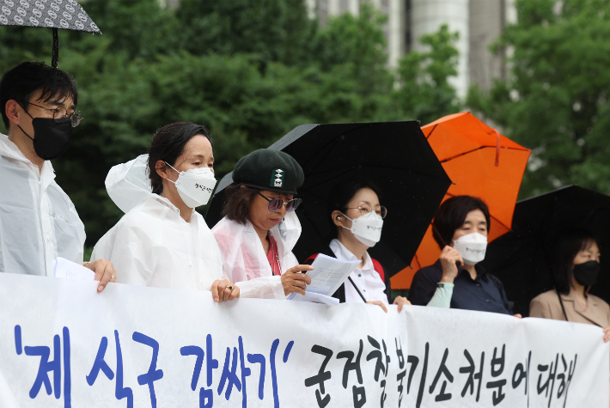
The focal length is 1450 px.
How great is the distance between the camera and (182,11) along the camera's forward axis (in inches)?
1417

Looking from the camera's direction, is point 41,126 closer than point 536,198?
Yes

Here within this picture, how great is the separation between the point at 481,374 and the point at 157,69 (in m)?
22.0

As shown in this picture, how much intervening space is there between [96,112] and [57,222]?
22179 mm

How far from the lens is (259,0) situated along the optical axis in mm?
34937

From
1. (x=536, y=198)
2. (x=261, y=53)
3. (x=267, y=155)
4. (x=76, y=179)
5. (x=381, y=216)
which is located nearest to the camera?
(x=267, y=155)

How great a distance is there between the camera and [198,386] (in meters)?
5.78

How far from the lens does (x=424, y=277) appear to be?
8.82 metres

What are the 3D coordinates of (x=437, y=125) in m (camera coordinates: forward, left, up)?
(9.70, -0.89, 0.52)

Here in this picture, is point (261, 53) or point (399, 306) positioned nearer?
point (399, 306)

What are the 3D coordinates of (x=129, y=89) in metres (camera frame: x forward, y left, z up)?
(28.00, 3.40, 2.21)

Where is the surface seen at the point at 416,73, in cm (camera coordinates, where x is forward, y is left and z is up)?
(4594, -354, 415)

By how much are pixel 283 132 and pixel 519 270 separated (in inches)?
720

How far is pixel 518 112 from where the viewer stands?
3662 centimetres

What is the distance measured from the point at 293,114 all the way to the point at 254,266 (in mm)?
23836

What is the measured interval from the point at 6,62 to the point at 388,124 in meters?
19.8

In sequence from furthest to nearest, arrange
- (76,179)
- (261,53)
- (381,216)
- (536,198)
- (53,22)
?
(261,53)
(76,179)
(536,198)
(381,216)
(53,22)

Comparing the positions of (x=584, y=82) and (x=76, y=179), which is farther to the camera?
(x=584, y=82)

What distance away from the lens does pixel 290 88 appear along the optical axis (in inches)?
1219

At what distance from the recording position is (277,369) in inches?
250

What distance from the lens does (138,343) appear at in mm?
5504

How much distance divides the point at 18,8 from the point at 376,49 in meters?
41.5

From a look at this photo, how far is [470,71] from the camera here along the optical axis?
246 ft
